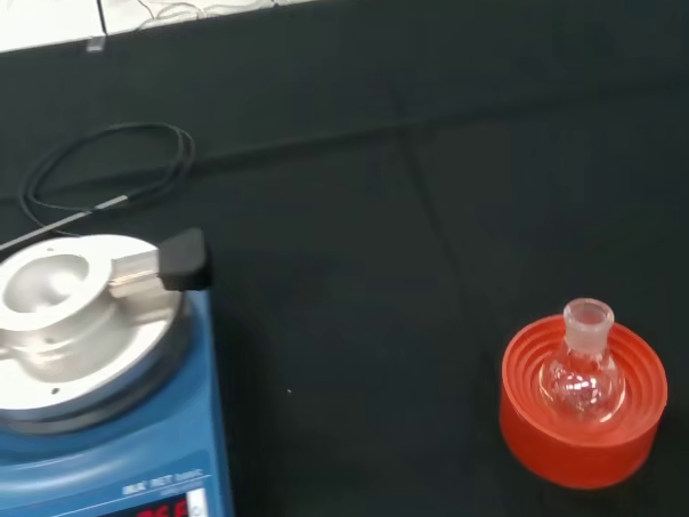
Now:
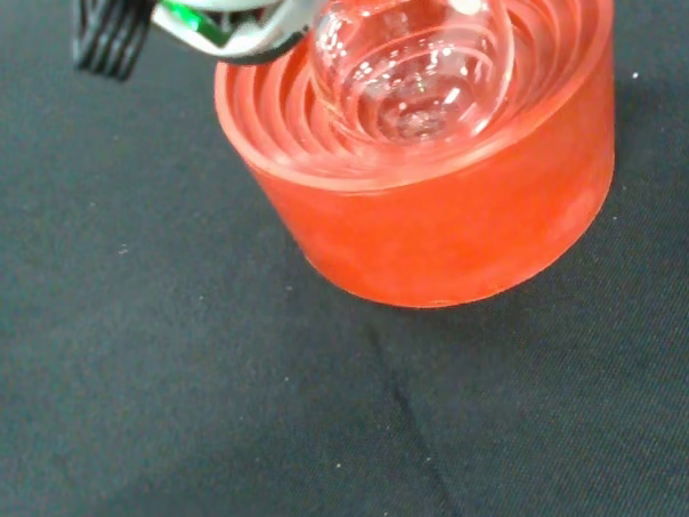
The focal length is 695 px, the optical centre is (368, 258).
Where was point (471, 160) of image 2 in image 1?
[611, 444]
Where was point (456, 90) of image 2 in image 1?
[599, 404]
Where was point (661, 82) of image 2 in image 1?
[676, 411]
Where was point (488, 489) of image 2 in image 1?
out of view
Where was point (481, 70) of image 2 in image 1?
[611, 400]
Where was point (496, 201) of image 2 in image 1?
[612, 458]
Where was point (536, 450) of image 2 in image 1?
out of view
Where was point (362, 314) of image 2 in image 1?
[534, 481]
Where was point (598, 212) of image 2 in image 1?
[642, 464]
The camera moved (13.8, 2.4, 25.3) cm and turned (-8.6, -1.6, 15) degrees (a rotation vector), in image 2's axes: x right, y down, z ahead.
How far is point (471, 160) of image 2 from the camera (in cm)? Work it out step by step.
Same point in image 1: (611, 444)
Lens distortion: small
Without the rotation = (611, 444) rotated by (8.6, 1.6, -15) degrees = (654, 268)
Shift in x = 654 - 471 = 183 px
Pixels from centre = 654 - 368 = 286 px
Depth = (focal length * move right - pixels from centre * move ahead) / shift = (695 * 13.8 - 286 * 25.3) / 183 = (9591 - 7235.8) / 183 = 2355.2 / 183 = 12.9 cm
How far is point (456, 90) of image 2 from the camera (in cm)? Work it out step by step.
Same point in image 1: (599, 404)
Lens distortion: small
Without the rotation = (599, 404) rotated by (8.6, 1.6, -15) degrees = (634, 233)
Shift in x = 634 - 456 = 178 px
Pixels from centre = 634 - 368 = 266 px
Depth = (focal length * move right - pixels from centre * move ahead) / shift = (695 * 13.8 - 266 * 25.3) / 178 = (9591 - 6729.8) / 178 = 2861.2 / 178 = 16.1 cm
